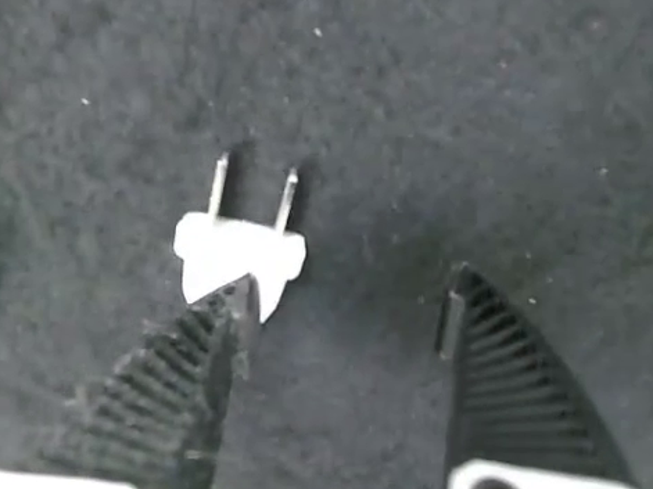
Seen from the camera, the small white two-prong plug near column 241, row 250 lies at a depth of twelve centimetres.
From the camera's viewpoint, the closer of the point at column 203, row 96 and the point at column 534, row 316 is the point at column 203, row 96.
Relative to the camera, the point at column 46, row 166 sits at a depth of twelve centimetres.
The camera is separated from the point at column 612, row 348 by fourteen centimetres.
Measured from the camera, the point at column 11, row 256 is twelve centimetres away.
The depth of the point at column 503, row 373 is ten centimetres.
